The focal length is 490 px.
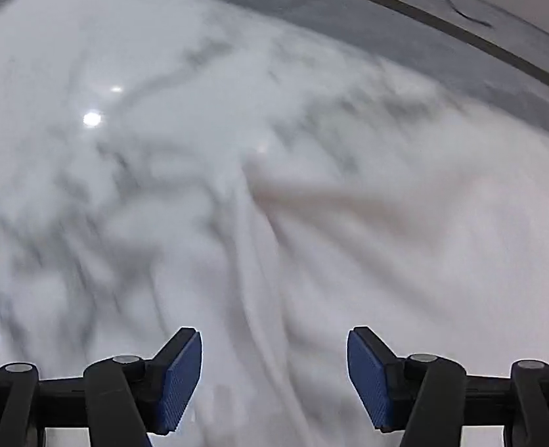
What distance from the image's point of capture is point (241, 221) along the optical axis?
270 millimetres

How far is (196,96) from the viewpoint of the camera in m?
0.31

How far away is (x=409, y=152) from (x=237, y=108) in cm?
11.6

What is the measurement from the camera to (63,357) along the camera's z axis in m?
0.22

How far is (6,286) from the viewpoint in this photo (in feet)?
0.76

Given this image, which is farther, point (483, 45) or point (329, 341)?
point (483, 45)

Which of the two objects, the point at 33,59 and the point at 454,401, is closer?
the point at 454,401

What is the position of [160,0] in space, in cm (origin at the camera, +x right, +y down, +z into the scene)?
(-9.2, -18.0, 36.1)

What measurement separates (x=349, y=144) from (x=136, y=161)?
5.23 inches

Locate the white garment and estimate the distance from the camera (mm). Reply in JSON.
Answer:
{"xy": [432, 258], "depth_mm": 275}

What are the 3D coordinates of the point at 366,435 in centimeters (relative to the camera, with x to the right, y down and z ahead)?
(4.4, 10.3, 22.1)

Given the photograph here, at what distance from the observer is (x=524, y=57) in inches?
41.34

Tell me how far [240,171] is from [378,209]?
85mm

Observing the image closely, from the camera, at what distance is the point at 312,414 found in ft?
0.73

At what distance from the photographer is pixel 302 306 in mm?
250

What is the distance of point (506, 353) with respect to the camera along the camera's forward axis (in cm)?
25.0

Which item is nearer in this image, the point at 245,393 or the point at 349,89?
the point at 245,393

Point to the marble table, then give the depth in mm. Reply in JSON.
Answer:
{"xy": [58, 100], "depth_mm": 297}

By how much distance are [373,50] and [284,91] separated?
72.8 centimetres
